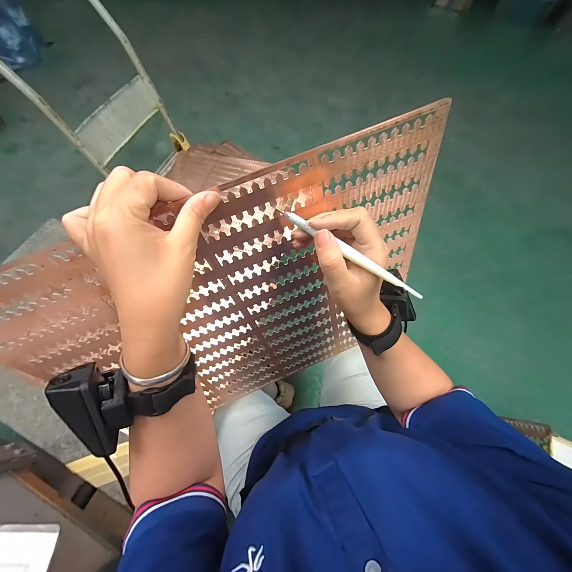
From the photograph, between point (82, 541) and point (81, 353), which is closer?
point (81, 353)

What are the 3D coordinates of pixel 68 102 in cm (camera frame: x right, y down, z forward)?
(-137.1, -115.6, 155.7)

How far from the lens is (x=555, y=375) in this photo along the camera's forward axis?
1.030 metres

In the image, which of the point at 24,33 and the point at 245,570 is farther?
the point at 24,33

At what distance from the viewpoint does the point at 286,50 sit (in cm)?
181.3

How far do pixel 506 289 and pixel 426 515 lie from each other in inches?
51.98

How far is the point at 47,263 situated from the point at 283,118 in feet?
5.718

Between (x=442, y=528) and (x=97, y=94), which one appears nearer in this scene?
(x=442, y=528)

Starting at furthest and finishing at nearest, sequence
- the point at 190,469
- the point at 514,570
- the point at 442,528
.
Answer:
the point at 190,469
the point at 442,528
the point at 514,570

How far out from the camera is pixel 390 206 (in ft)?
0.899

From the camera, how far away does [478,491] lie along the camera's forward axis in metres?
0.187

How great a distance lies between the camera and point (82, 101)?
1554mm

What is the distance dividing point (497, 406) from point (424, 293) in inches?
21.03

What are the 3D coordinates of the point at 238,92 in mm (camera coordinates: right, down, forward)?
(-324, -1308, 1671)

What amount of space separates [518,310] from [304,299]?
125.2 centimetres

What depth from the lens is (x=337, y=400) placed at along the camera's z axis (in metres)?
0.558

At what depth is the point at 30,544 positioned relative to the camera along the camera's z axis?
0.242m

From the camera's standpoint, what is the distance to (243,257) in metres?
0.262

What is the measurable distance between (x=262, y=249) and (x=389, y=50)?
2163 millimetres

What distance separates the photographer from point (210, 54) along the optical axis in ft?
5.120

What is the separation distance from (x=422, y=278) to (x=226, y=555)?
1216 mm

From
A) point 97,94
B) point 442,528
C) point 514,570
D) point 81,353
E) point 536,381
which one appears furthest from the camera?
point 97,94

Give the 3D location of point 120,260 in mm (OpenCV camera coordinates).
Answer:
(-109, -16, 162)
